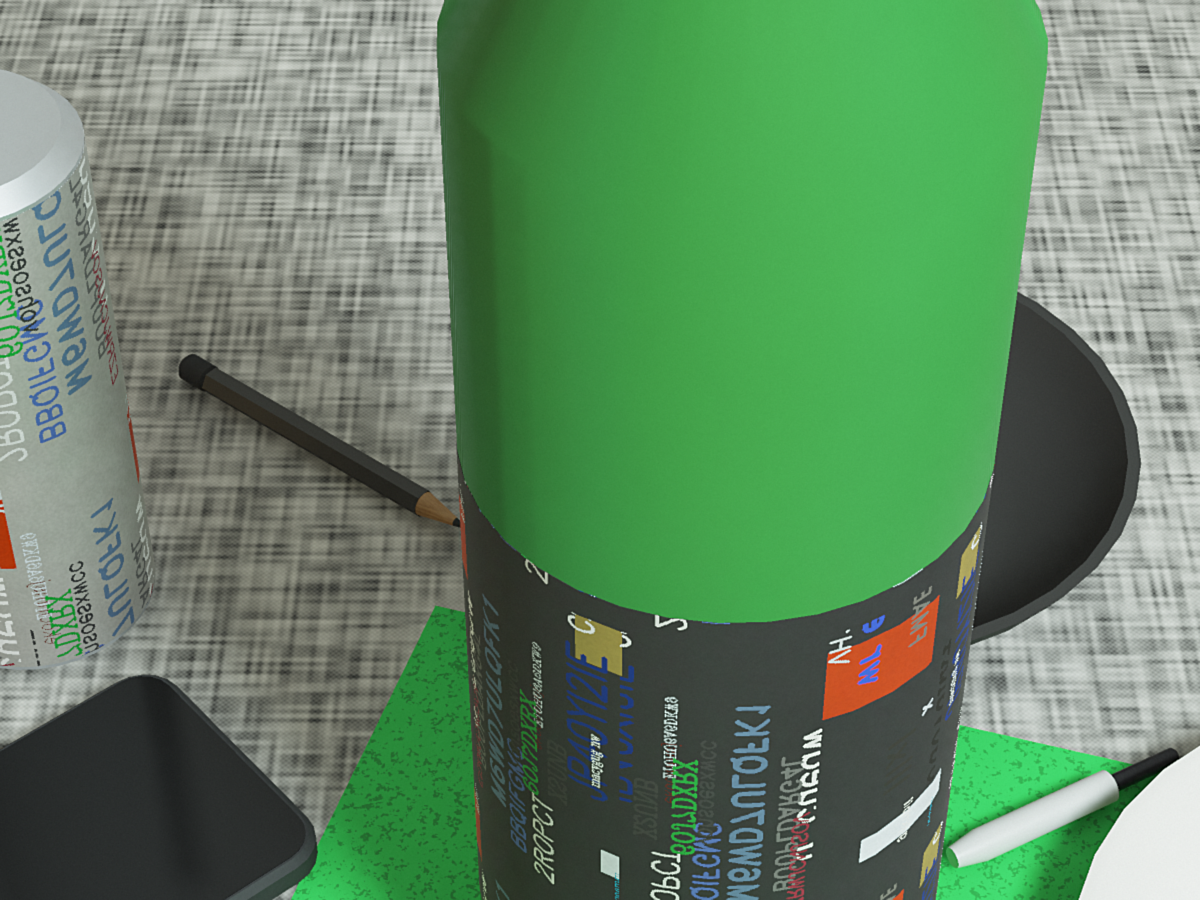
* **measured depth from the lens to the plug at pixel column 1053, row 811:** 572 millimetres
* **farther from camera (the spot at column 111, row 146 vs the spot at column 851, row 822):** the spot at column 111, row 146
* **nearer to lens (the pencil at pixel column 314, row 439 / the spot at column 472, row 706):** the spot at column 472, row 706
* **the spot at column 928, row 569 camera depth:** 419 millimetres
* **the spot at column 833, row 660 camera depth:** 419 millimetres
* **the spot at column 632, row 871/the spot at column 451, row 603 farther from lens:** the spot at column 451, row 603
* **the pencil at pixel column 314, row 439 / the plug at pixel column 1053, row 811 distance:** 203 millimetres
